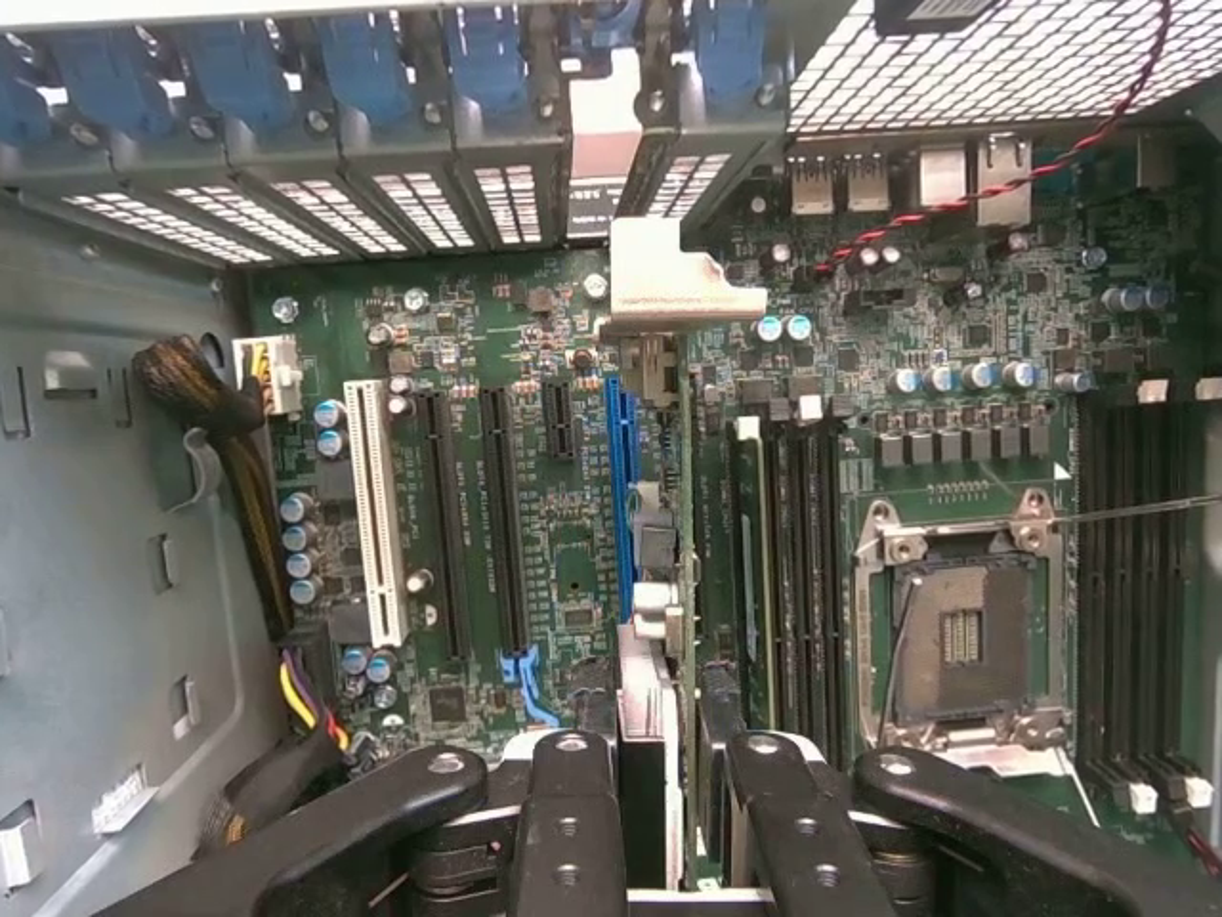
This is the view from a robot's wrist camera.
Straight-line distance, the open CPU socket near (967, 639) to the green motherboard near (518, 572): one hundred sixty millimetres.
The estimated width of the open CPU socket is seventy-six millimetres.
